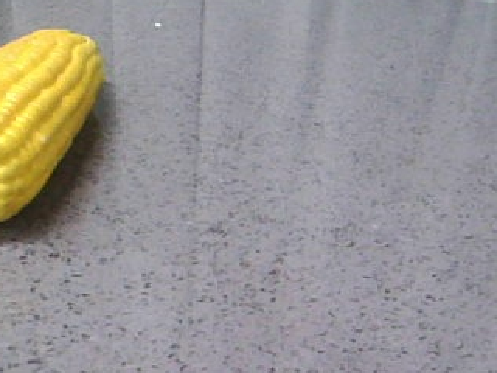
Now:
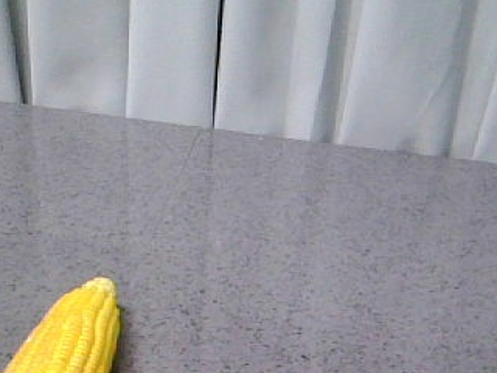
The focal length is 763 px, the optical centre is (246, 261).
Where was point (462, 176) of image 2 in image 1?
[480, 11]
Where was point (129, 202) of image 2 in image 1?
[114, 14]
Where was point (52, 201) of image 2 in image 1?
[26, 10]
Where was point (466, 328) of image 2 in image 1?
out of view
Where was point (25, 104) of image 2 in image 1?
out of view
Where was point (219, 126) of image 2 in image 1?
out of view
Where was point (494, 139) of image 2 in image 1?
out of view
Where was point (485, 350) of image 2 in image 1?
out of view
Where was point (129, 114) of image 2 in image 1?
out of view
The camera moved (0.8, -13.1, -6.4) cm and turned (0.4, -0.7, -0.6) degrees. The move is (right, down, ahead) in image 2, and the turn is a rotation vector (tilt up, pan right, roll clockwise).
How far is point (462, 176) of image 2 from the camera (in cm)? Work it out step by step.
Same point in image 1: (480, 11)
Lens distortion: small
With the camera's turn undone = (480, 11) rotated by (-0.4, 0.7, 0.6) degrees = (492, 18)
Shift in y = 18 - 176 = -158 px
Pixels from centre = 18 - 261 = -243 px
Depth = (focal length * move down - pixels from centre * move ahead) / shift = (763 * (-13.1) - (-243) * (-6.4)) / (-158) = (-9995.3 - 1555.2) / (-158) = -11550.5 / (-158) = 73.1 cm
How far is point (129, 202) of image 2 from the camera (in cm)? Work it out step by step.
Same point in image 1: (114, 14)
Lens distortion: small
With the camera's turn undone = (114, 14) rotated by (-0.4, 0.7, 0.6) degrees = (126, 19)
Shift in y = 19 - 202 = -183 px
Pixels from centre = 19 - 261 = -242 px
Depth = (focal length * move down - pixels from centre * move ahead) / shift = (763 * (-13.1) - (-242) * (-6.4)) / (-183) = (-9995.3 - 1548.8) / (-183) = -11544.1 / (-183) = 63.1 cm
